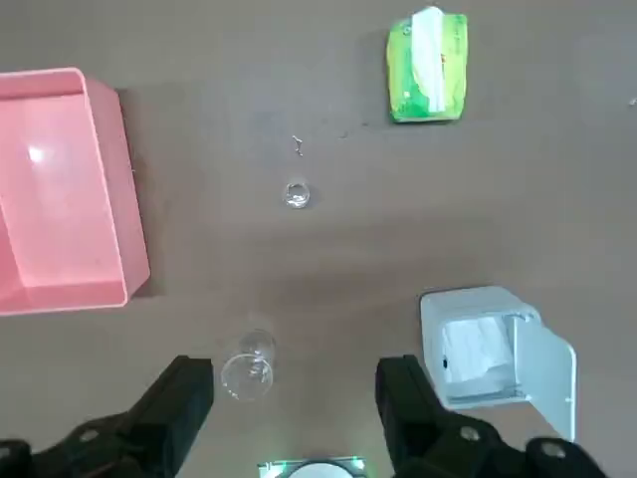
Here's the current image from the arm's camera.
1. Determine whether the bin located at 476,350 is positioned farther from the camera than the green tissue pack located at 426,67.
yep
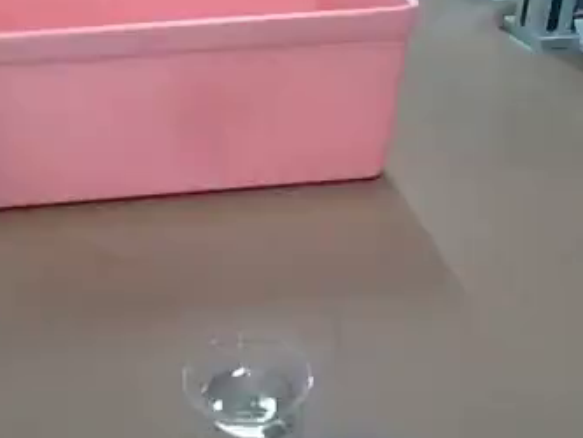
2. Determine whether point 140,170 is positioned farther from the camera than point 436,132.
nope
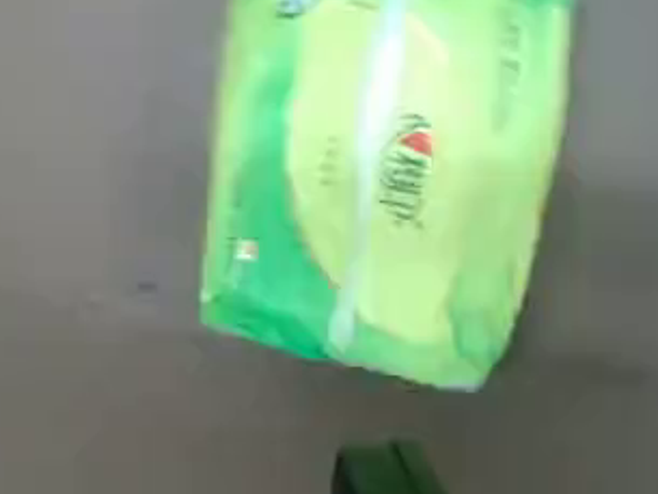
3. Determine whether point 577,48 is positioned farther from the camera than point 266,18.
yep
